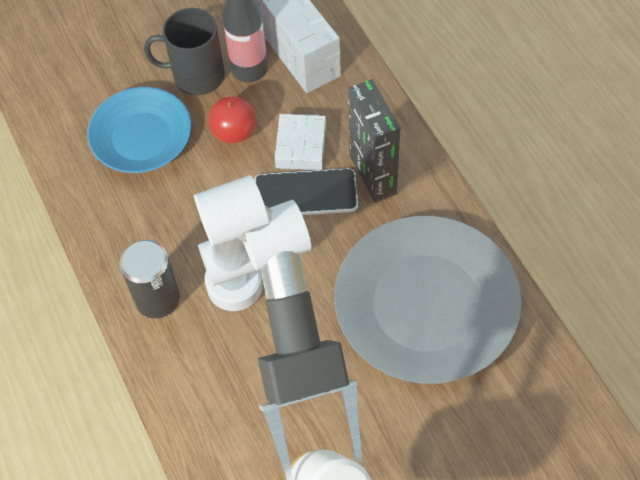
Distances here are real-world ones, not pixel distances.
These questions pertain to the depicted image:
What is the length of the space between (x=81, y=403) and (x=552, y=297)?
1.01m

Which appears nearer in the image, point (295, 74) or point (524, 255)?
point (295, 74)

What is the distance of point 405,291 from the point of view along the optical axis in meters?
1.61

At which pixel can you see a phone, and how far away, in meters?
(311, 190), 1.692 meters

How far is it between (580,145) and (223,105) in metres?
1.14

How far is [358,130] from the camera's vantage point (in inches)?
63.45

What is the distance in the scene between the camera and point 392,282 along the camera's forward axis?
1.62 m

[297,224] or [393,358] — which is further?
[393,358]

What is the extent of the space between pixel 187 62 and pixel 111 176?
21.1cm

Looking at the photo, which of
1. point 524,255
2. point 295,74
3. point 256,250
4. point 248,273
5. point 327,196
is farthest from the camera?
point 524,255

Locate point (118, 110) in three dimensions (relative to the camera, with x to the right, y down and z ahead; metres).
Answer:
(-0.319, -0.205, 1.773)

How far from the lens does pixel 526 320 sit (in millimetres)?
1585

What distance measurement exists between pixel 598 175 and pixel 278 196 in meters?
1.09

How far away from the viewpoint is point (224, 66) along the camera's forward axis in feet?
5.98

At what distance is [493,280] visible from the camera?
63.13 inches

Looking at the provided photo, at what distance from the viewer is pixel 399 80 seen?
8.777 feet

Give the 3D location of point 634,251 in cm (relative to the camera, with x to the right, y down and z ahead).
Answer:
(68.4, 2.5, 243.0)

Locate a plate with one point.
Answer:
(427, 299)

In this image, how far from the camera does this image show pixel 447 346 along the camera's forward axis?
156.5 cm
